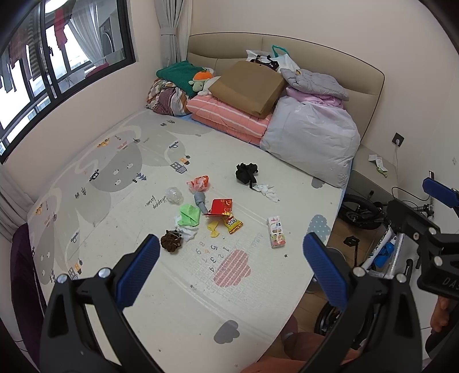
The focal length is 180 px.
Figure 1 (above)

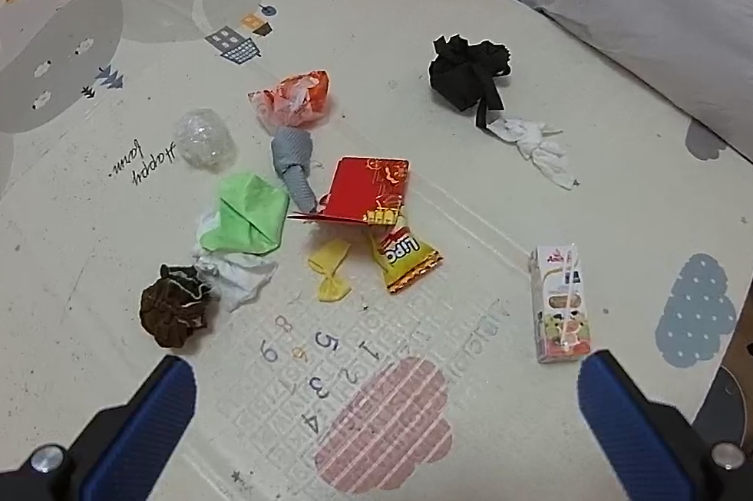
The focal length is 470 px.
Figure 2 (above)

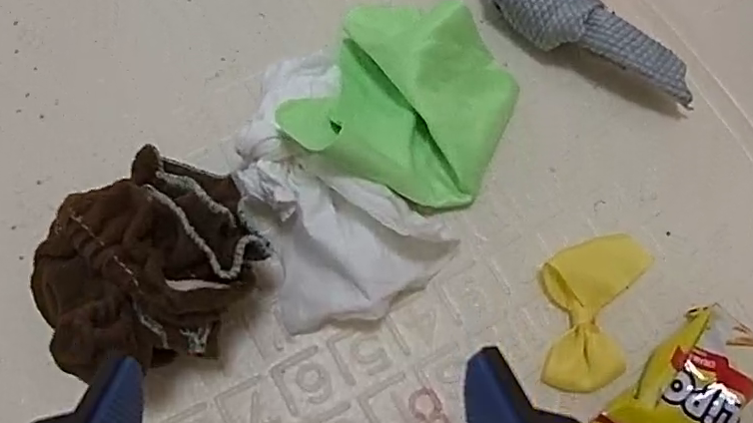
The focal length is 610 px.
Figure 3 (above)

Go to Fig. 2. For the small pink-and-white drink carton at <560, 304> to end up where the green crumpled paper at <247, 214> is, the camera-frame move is 33.6cm left, 9.4cm up and 6.4cm forward.
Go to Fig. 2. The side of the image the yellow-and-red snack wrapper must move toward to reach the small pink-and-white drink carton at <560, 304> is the right.
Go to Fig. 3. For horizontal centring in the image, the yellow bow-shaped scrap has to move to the left.
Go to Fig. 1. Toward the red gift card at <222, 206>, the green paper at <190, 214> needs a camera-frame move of 13.4cm right, 3.3cm up and 2.1cm forward.
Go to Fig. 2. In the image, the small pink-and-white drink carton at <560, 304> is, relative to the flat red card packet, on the right.
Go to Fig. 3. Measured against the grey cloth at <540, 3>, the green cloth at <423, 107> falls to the left in the image.
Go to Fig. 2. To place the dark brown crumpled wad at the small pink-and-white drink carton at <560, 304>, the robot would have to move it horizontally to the right in the image.
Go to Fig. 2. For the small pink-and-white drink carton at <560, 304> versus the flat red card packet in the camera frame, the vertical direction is down.
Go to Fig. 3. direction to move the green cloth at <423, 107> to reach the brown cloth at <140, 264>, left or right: left
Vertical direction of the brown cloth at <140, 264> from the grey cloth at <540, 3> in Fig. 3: down
